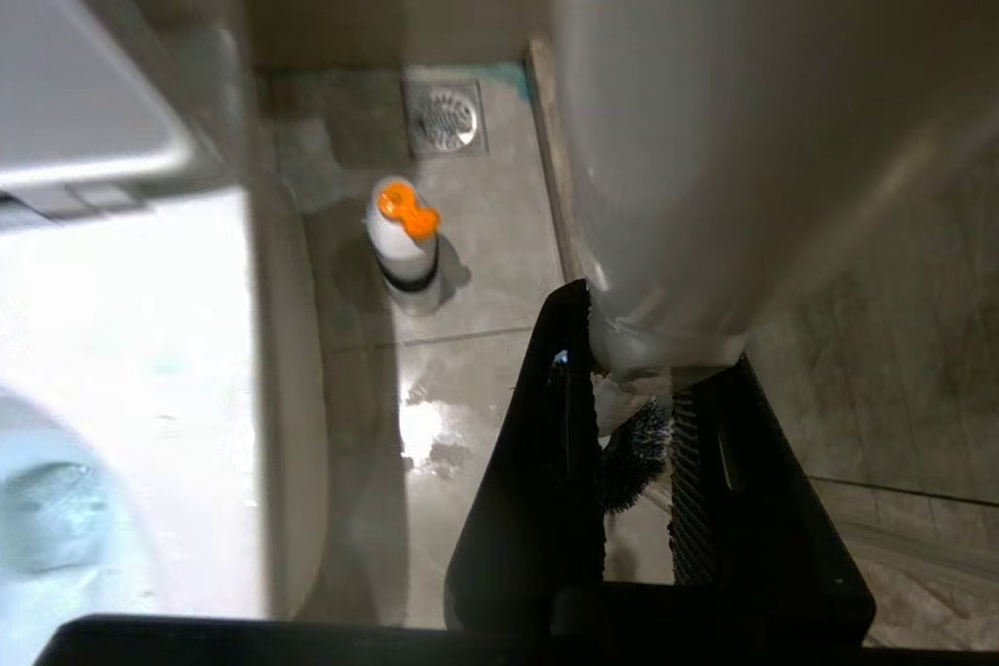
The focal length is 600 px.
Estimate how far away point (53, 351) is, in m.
0.292
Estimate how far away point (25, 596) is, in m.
0.425
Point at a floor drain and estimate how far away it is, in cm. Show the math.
Location: (446, 128)
Endpoints: (408, 120), (481, 116)
Size in the image = sqrt((481 - 408)**2 + (120 - 116)**2) = 73 px
True size ~ 9.4 cm
Depth = focal length * true size / size in the image = 600 * 9.4 / 73 = 77.3 cm
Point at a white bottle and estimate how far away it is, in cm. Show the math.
Location: (401, 220)
Endpoints: (374, 246), (438, 245)
Size in the image = sqrt((438 - 374)**2 + (246 - 245)**2) = 64 px
True size ~ 5.4 cm
Depth = focal length * true size / size in the image = 600 * 5.4 / 64 = 50.6 cm
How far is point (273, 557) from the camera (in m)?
0.302
